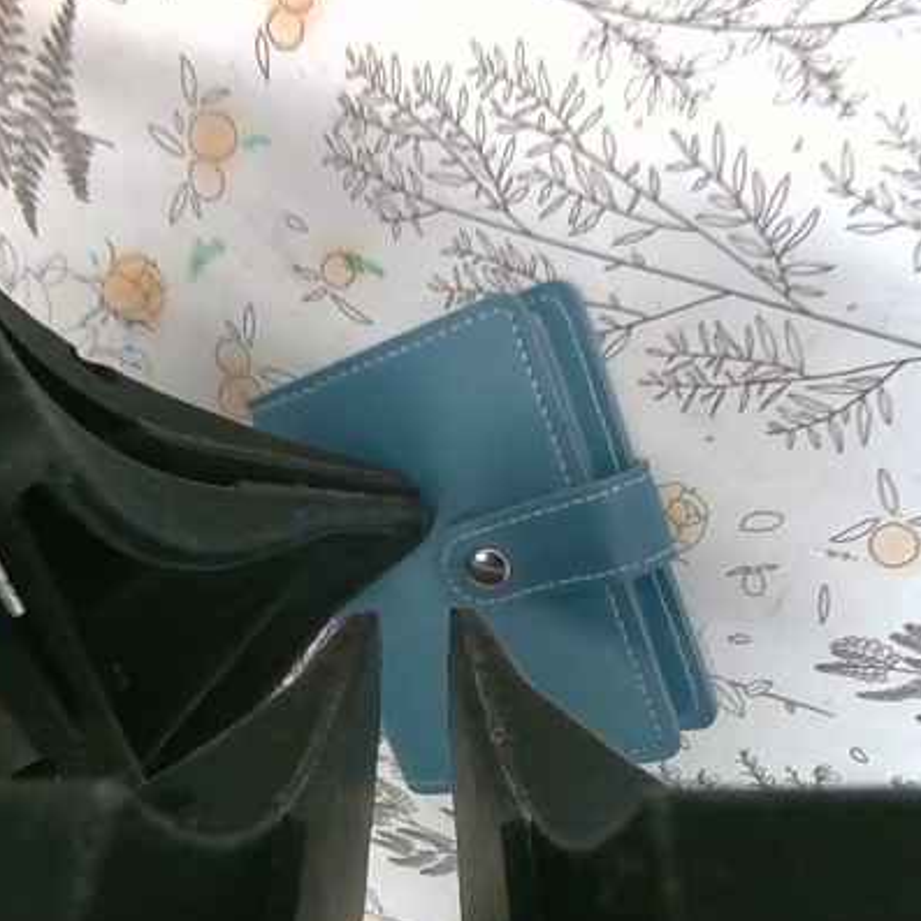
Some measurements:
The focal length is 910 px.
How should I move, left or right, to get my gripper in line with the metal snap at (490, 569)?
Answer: To line up with the metal snap at (490, 569), the gripper must shift right.
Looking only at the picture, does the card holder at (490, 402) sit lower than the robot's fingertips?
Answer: No.
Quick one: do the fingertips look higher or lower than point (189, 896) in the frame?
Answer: In the frame, the fingertips appear higher than point (189, 896).
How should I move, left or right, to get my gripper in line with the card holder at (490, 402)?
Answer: To line up with the card holder at (490, 402), the gripper must shift right.
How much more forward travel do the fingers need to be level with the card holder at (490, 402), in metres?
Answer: The card holder at (490, 402) lies ahead of the gripper tips, along the gripper axis, by 0.057 m.
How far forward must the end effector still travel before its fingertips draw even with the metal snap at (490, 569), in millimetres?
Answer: The along-axis distance from the fingertips to the metal snap at (490, 569) works out to 35 mm.
